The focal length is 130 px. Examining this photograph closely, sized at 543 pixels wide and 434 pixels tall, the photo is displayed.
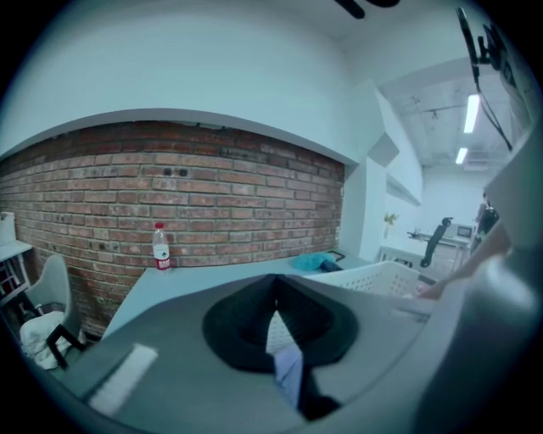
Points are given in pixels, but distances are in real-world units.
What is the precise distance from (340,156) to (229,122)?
0.69 meters

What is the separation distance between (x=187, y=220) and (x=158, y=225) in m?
0.13

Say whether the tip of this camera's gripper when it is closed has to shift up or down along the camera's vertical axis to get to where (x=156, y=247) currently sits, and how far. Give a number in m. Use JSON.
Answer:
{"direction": "down", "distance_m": 0.086}

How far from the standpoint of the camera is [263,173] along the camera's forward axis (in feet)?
2.14

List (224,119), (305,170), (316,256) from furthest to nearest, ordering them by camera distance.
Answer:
(305,170) > (316,256) > (224,119)

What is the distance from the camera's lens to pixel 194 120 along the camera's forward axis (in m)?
0.43

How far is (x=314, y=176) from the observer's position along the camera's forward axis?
805 millimetres

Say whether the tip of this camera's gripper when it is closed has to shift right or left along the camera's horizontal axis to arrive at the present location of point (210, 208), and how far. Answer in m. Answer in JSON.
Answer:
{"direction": "left", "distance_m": 0.297}

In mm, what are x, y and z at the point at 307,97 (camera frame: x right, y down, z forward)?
(193, -651, 564)

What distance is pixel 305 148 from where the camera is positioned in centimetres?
75.1

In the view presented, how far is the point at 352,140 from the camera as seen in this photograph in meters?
0.77

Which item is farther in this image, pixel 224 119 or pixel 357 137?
pixel 357 137

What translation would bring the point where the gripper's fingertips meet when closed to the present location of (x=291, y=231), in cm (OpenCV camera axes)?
(10.2, 6.1, 65.5)

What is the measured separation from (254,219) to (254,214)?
3.1cm

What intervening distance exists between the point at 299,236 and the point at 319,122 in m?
0.69

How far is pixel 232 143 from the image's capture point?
1.853 ft

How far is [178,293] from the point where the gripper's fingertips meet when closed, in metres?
0.49

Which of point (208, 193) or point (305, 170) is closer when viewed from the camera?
point (208, 193)

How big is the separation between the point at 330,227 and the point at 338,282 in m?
0.78

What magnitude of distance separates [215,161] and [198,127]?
7.49 inches

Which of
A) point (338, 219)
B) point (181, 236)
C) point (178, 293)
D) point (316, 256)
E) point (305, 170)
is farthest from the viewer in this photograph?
point (338, 219)

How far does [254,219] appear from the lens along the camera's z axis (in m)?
0.66

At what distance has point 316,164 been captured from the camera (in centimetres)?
80.3

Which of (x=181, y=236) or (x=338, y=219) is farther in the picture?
(x=338, y=219)

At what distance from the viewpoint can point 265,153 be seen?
2.119ft

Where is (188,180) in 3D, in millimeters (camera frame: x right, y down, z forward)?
(-376, -143, 501)

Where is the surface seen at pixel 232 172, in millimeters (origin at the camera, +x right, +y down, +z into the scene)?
(-194, -196, 585)
